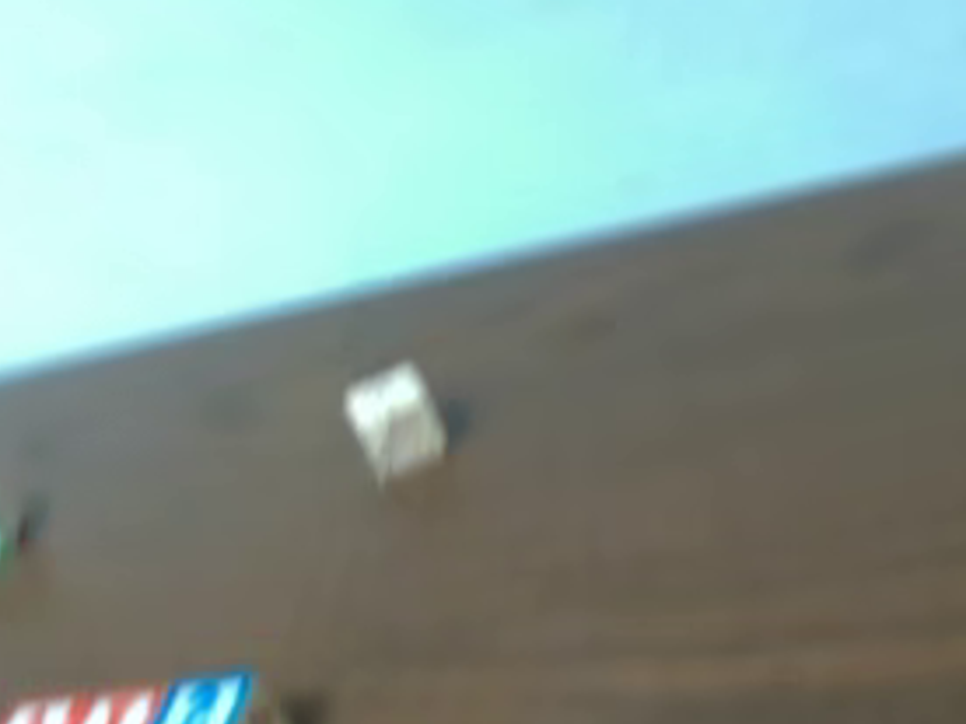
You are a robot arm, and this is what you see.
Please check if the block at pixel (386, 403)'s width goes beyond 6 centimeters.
nope
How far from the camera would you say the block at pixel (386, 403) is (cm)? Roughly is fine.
46
